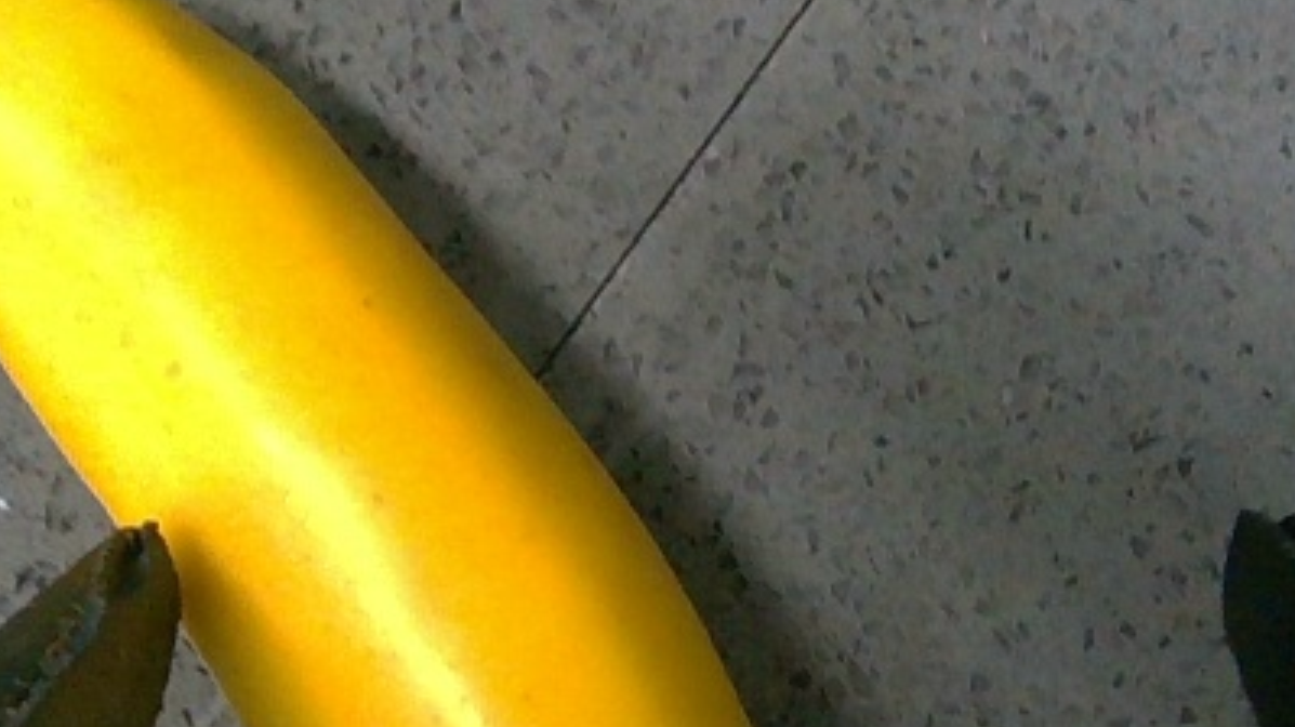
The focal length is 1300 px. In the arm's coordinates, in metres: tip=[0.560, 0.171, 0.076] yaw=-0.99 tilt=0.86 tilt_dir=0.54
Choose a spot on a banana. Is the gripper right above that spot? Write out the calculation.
Banana: at (456, 644)
Spot straight below the gripper: (645, 560)
Gap right in the picture ≈ -0.015 m
Gap up in the picture ≈ -0.007 m
Picture right, in the arm's axes = (cos(yaw), sin(yaw)) = (cos(-0.99), sin(-0.99)) = (0.549, -0.836)
Picture up, in the arm's axes = (-sin(yaw), cos(yaw)) = (0.836, 0.549)
Move = gap right × picture right + gap up × picture up = -0.015 × (0.549, -0.836) + (-0.007) × (0.836, 0.549) = (-0.014, 0.009) m
Target = tip + move = (0.560, 0.171) + (-0.014, 0.009) = (0.546, 0.180) m
Distance to move = √((-0.014)² + 0.009²) = 0.017 m
Lined up (within 0.02 m)? 0.017 < 0.02, so yes
